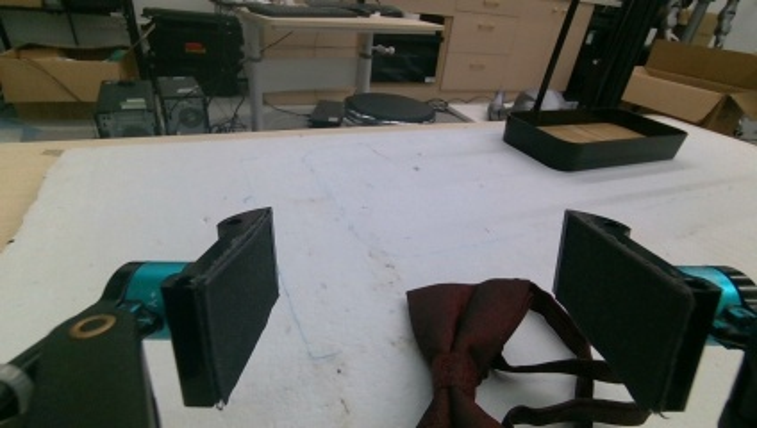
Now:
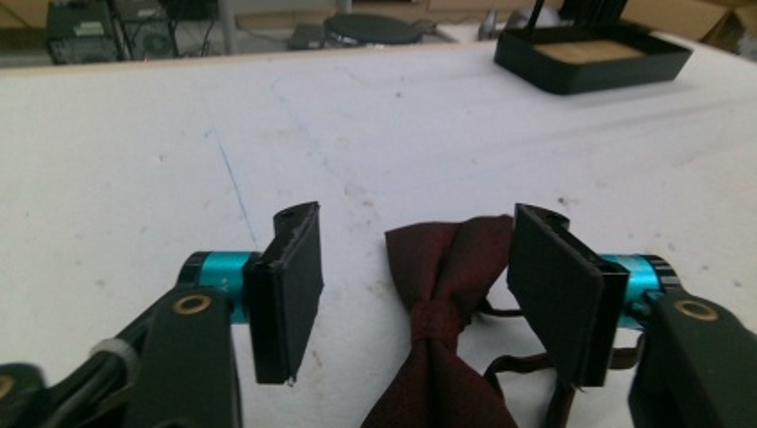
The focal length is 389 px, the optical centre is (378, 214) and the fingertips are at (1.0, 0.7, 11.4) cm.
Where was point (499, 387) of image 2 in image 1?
out of view
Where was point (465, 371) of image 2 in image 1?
[483, 416]
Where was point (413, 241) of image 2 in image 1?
[432, 300]
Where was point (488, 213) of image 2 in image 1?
[501, 276]
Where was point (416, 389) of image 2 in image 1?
out of view
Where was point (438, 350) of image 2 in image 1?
[458, 397]
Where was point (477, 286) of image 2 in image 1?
[493, 341]
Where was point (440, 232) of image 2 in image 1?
[457, 292]
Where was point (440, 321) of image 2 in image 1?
[459, 371]
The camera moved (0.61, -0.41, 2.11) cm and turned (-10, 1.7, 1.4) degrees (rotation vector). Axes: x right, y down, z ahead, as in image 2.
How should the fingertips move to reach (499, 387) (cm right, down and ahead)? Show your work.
In image 1: out of view, so can't triangulate
Estimated depth ≈ 13.6 cm
Right of the camera = (x - centre x) × depth / focal length = (499 - 378) × 13.6 / 389 = 4.2 cm
Down from the camera = (y - centre y) × depth / focal length = (387 - 214) × 13.6 / 389 = 6.0 cm
From the fingertips = (right, down, depth) - fingertips = (4.2, 6.0, 13.6) - (1.0, 0.7, 11.4) = (3.2, 5.3, 2.2) cm
Would closing now pinch that exact spot? no
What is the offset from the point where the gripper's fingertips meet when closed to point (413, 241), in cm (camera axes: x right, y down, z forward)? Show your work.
In image 1: (432, 300)
Lens distortion: small, but there's too little parallax to triangulate reliably
Estimated depth ≈ 17.4 cm
Right of the camera = (x - centre x) × depth / focal length = (413 - 378) × 17.4 / 389 = 1.6 cm
Down from the camera = (y - centre y) × depth / focal length = (241 - 214) × 17.4 / 389 = 1.2 cm
From the fingertips = (right, down, depth) - fingertips = (1.6, 1.2, 17.4) - (1.0, 0.7, 11.4) = (0.6, 0.5, 6.0) cm
Would closing now pinch that exact spot? no
